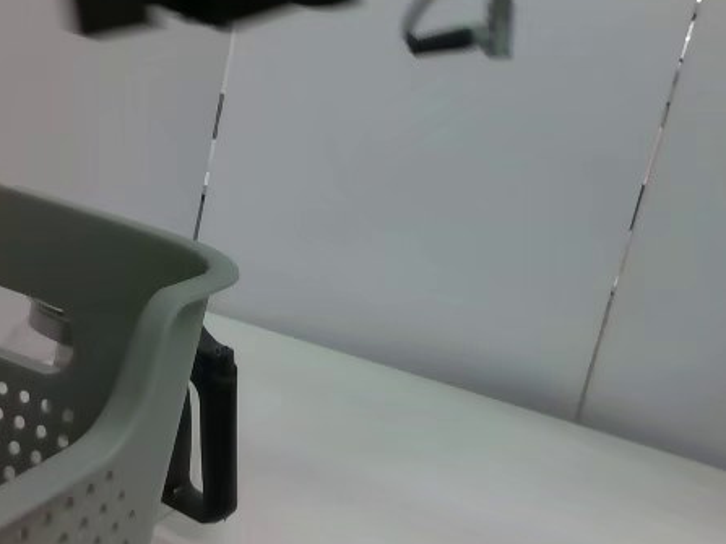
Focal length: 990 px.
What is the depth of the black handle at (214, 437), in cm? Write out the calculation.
Actual size ≈ 8.7 cm
Edges: (195, 519), (233, 356)
Size in the image = √((233 − 195)² + (519 − 356)²) = 167 px
Depth = focal length × actual size ÷ size in the image = 990 × 8.7 ÷ 167 = 51.6 cm
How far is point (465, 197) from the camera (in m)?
0.873
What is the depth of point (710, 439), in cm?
86.4
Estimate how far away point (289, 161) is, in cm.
89.4
